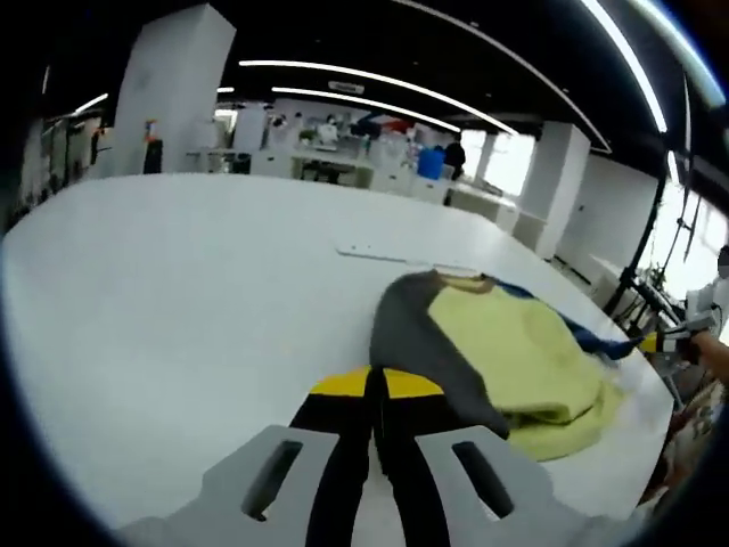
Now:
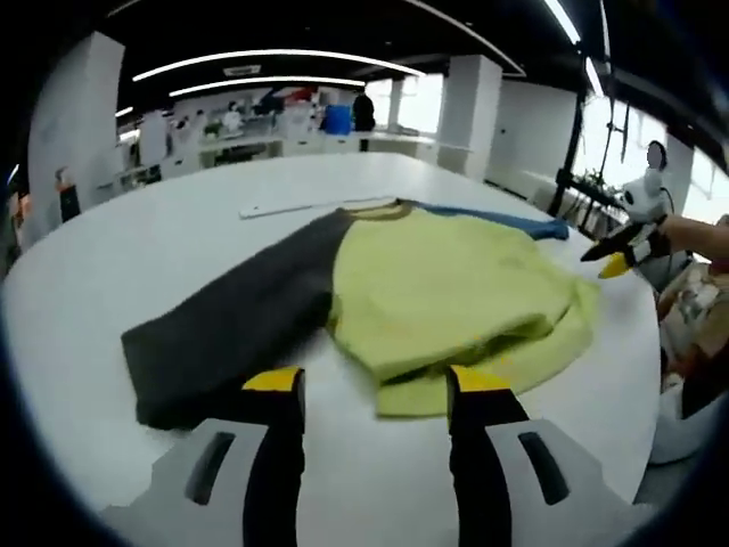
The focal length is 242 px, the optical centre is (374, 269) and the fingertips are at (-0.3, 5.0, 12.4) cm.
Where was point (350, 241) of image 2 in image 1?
[437, 303]
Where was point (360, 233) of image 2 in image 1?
[447, 298]
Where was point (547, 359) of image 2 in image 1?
[557, 443]
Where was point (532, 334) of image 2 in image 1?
[553, 420]
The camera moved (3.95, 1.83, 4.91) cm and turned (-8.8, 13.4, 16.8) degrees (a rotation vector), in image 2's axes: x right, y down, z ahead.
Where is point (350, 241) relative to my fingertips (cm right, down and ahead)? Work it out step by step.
Match in image 1: (437, 303)
Lens distortion: small
With the camera's turn undone = (437, 303) rotated by (8.8, -13.4, -16.8) degrees = (381, 255)
Parallax in x = 381 - 350 = 31 px
Pixels from centre = 381 - 374 = 7 px
Depth = (focal length × move right - pixels from centre × move ahead) / parallax = (242 × 3.95 - 7 × 4.91) / 31 = (955.9 - 34.37) / 31 = 921.53 / 31 = 29.7 cm
Right of the camera = (x - centre x) × depth / focal length = (350 - 374) × 29.7 / 242 = -2.9 cm
Down from the camera = (y - centre y) × depth / focal length = (241 - 269) × 29.7 / 242 = -3.4 cm
Offset = (right, down, depth) - fingertips = (-2.9, -3.4, 29.7) - (-0.3, 5.0, 12.4) = (-2.6, -8.4, 17.3) cm
Between the fingers? no
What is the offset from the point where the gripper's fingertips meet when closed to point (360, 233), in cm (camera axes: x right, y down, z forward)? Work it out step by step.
Match in image 1: (447, 298)
Lens distortion: too large to triangulate
Depth by eye ≈ 32.0 cm
Right of the camera = (x - centre x) × depth / focal length = (360 - 374) × 32.0 / 242 = -1.9 cm
Down from the camera = (y - centre y) × depth / focal length = (233 - 269) × 32.0 / 242 = -4.8 cm
Offset = (right, down, depth) - fingertips = (-1.9, -4.8, 32.0) - (-0.3, 5.0, 12.4) = (-1.6, -9.8, 19.6) cm
Between the fingers? no
